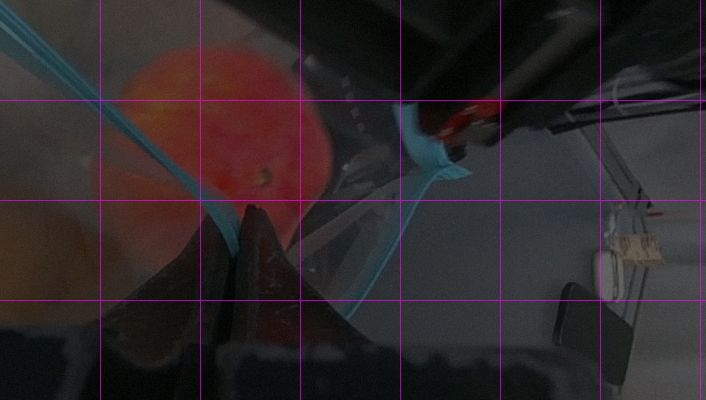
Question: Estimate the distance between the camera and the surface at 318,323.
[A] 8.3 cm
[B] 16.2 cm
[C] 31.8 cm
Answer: [A] 8.3 cm

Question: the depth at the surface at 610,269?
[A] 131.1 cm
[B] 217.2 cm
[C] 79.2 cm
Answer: [C] 79.2 cm

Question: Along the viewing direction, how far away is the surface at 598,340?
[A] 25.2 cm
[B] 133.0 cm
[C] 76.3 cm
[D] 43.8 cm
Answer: [C] 76.3 cm

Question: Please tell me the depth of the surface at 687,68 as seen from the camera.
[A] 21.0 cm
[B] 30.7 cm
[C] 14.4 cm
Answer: [C] 14.4 cm

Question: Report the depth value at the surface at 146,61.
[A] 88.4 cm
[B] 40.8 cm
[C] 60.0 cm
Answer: [B] 40.8 cm

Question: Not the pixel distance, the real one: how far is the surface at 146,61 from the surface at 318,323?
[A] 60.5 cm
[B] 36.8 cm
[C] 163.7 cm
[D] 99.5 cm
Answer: [B] 36.8 cm

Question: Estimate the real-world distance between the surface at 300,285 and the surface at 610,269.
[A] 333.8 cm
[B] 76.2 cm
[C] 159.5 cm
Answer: [B] 76.2 cm

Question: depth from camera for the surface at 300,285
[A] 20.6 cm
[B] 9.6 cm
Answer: [B] 9.6 cm

